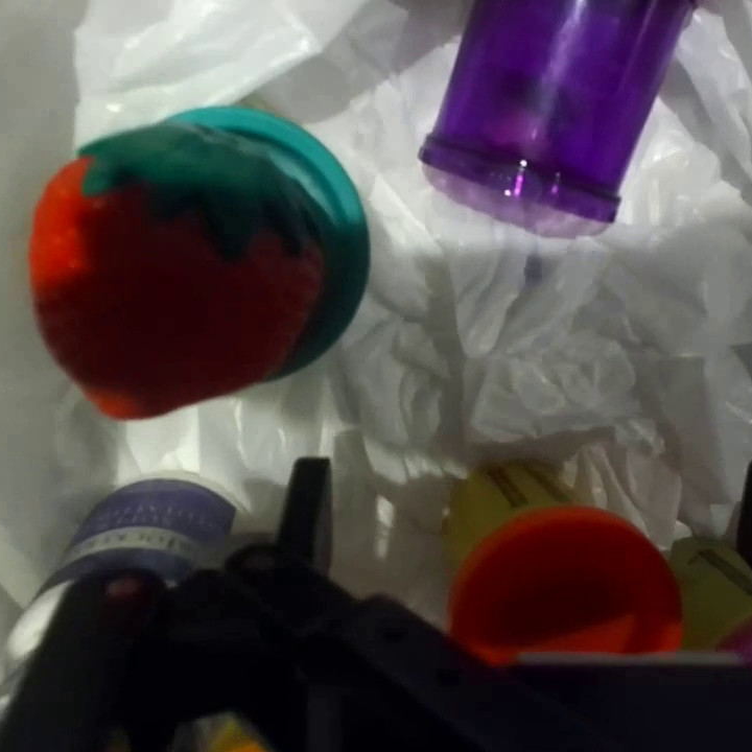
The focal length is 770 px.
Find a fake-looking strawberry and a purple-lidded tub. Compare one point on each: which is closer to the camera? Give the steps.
Fake-looking strawberry: at (175, 254), depth ≈ 10.2 cm
Purple-lidded tub: at (561, 59), depth ≈ 15.0 cm
Compare the depths: 10.2 < 15.0
Closer to the camera: fake-looking strawberry
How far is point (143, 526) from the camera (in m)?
0.17
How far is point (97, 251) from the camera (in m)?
0.10
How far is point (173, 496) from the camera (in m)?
0.19
